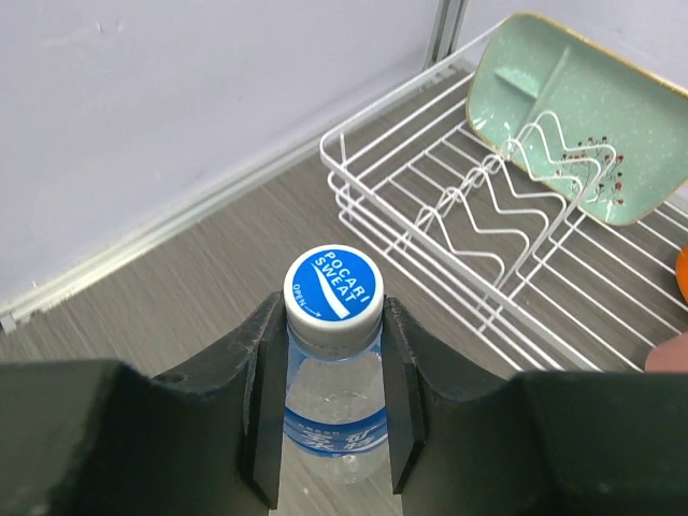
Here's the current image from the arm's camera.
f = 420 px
the bottle seen at (x=335, y=418) depth value: 15.6 centimetres.
the white cap seen at (x=333, y=282) width, estimated: 2.8 centimetres.
depth at the rack seen at (x=560, y=289): 39.1 centimetres.
the white cap seen at (x=333, y=282) depth (from camera): 12.3 centimetres.
